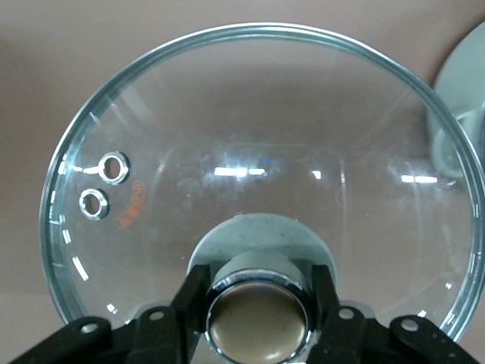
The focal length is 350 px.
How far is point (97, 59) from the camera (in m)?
0.439
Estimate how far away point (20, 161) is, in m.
0.485
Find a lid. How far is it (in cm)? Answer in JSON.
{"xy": [324, 140], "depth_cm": 40.3}
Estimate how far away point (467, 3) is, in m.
0.422
